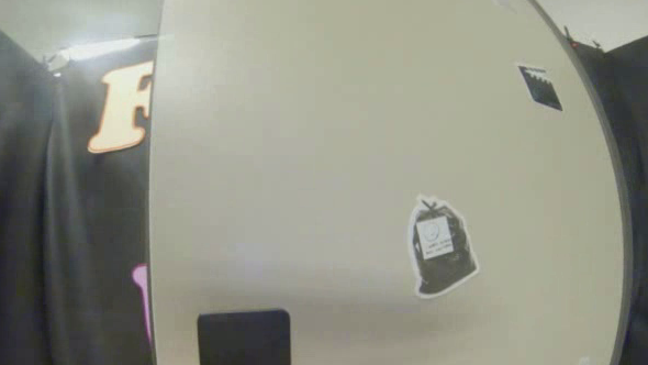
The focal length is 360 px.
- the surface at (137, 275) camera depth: 611 millimeters
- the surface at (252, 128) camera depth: 161 millimeters
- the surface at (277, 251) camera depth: 146 millimeters
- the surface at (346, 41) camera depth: 188 millimeters
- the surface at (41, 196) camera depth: 649 millimeters
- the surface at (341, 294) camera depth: 147 millimeters
